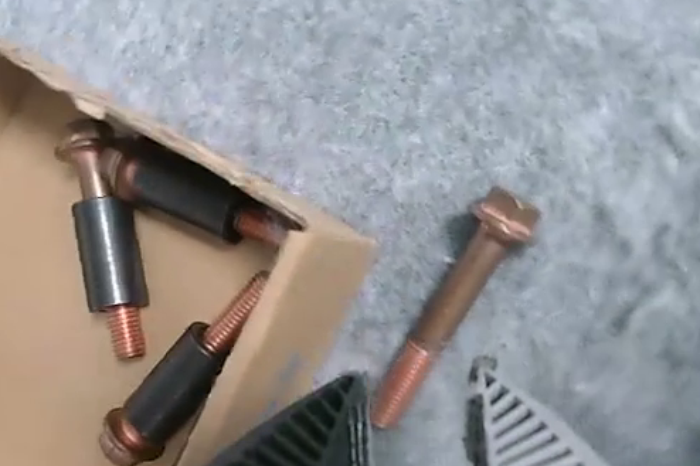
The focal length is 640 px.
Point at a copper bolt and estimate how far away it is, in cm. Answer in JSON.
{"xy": [507, 217], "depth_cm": 16.2}
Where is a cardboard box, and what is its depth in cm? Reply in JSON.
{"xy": [31, 377], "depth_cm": 22.4}
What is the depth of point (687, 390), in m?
0.160
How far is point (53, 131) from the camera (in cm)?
22.1
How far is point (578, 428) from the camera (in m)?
0.169
